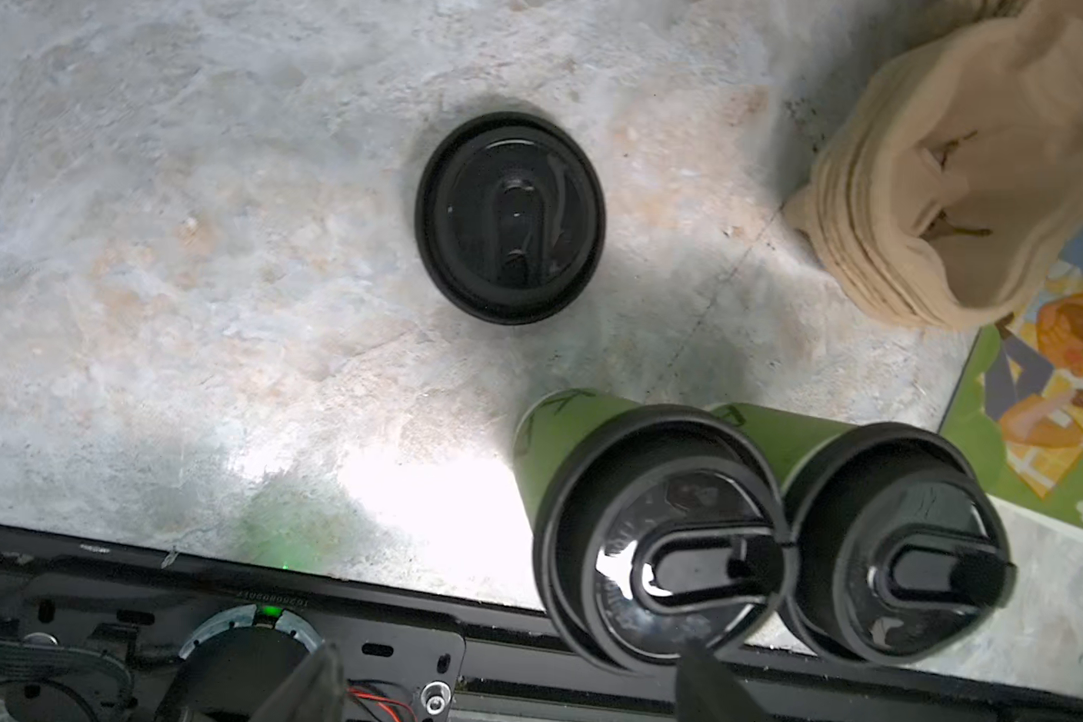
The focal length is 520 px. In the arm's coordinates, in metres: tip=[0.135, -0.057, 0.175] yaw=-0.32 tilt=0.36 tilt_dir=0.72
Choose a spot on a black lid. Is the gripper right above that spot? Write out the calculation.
Black lid: pixel (509, 206)
Where the gripper would land: (440, 421)
Offset right in the picture ≈ 0.030 m
Offset up in the picture ≈ 0.095 m
Picture right, in the arm's axes = (cos(yaw), sin(yaw)) = (cos(-0.32), sin(-0.32)) = (0.949, -0.315)
Picture up, in the arm's axes = (-sin(yaw), cos(yaw)) = (0.315, 0.949)
Move = offset right * picture right + offset up * picture up = 0.030 * (0.949, -0.315) + 0.095 * (0.315, 0.949) = (0.058, 0.081) m
New position = tip + move = (0.135, -0.057) + (0.058, 0.081) = (0.193, 0.024) m
Length of the move = sqrt(0.058^2 + 0.081^2) = 0.100 m
Lined up (within 0.02 m)? 0.100 >= 0.02, so no
